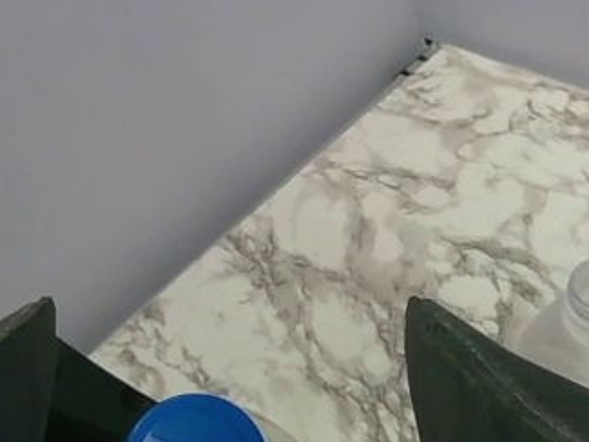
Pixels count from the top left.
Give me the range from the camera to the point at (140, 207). Depth: 30.0 inches.
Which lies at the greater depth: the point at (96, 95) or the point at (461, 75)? I think the point at (461, 75).
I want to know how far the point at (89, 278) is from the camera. About 30.0 inches from the camera.
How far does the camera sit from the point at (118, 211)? Roughly 29.4 inches from the viewpoint.
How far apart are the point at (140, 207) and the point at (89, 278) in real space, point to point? I get 3.7 inches.
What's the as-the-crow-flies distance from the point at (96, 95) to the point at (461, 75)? About 16.4 inches apart.
